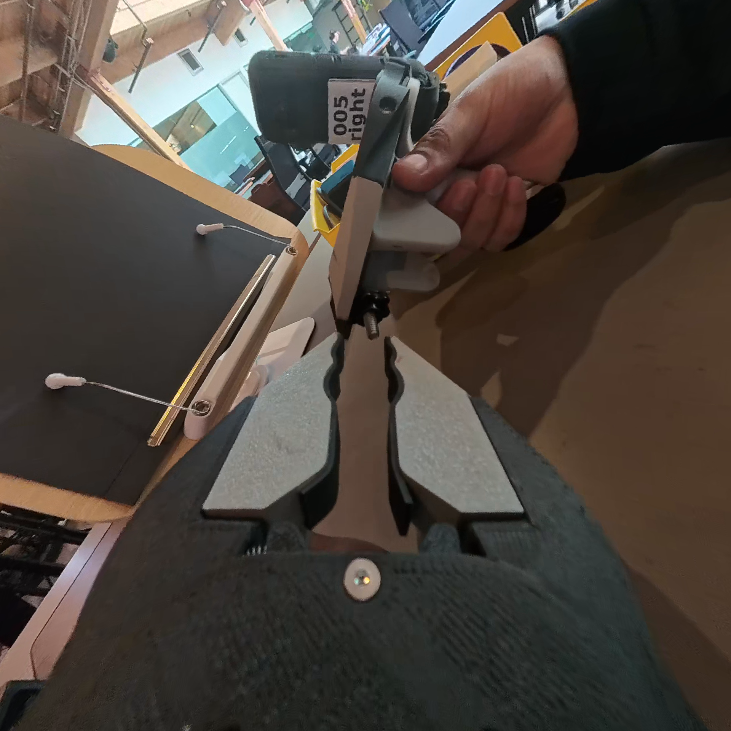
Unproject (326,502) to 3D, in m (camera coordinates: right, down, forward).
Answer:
(-0.010, 0.034, 0.075)

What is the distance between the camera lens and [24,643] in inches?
14.24

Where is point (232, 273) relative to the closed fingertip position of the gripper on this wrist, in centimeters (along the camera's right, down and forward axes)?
(-12.9, -7.4, 14.6)

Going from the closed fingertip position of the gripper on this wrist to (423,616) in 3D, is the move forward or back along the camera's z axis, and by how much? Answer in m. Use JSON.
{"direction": "back", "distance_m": 0.107}

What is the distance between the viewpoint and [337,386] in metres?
0.115

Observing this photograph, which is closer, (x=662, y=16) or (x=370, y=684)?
(x=370, y=684)

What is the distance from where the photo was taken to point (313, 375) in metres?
0.102

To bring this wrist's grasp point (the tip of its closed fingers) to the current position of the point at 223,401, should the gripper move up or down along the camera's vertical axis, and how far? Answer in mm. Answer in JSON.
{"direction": "down", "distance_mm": 41}

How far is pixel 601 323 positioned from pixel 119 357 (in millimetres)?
317

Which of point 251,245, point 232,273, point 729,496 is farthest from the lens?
point 251,245

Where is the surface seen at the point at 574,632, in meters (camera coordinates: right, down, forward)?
(0.030, 0.039, 0.044)

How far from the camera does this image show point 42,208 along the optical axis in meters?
0.258

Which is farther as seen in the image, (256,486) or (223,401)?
(223,401)

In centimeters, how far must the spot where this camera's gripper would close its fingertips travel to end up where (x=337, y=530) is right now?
13.3

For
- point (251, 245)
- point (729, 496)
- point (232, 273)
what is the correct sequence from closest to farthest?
point (729, 496), point (232, 273), point (251, 245)

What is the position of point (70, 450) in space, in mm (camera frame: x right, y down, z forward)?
(-179, 51, 185)

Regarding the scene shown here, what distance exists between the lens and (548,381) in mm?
176

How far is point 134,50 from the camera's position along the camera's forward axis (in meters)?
4.708

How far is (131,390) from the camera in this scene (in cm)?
21.3

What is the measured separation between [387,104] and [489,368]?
0.513ft

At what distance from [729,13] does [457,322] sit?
0.631 feet

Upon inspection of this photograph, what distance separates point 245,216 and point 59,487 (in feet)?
0.972

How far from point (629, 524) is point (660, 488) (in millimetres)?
19

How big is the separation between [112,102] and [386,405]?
22.248 ft

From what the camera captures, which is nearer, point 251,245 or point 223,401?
point 223,401

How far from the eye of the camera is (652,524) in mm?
119

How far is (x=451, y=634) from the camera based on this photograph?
0.144 feet
